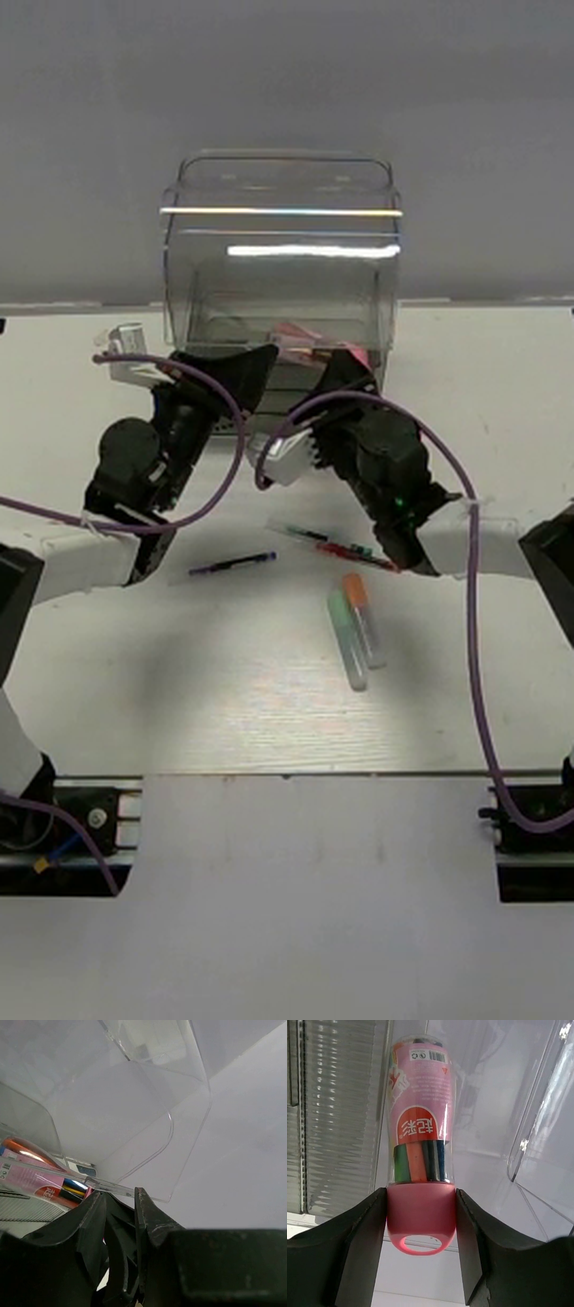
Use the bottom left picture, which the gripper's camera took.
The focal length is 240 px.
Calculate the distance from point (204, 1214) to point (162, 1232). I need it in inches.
Around 26.7in.
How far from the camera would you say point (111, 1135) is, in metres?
Approximately 0.748m.
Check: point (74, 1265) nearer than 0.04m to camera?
no
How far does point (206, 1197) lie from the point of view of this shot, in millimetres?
Maybe 725mm.
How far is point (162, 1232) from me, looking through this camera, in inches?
The camera is 3.1in from point (162, 1232).
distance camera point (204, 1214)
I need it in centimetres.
Around 71.8cm.
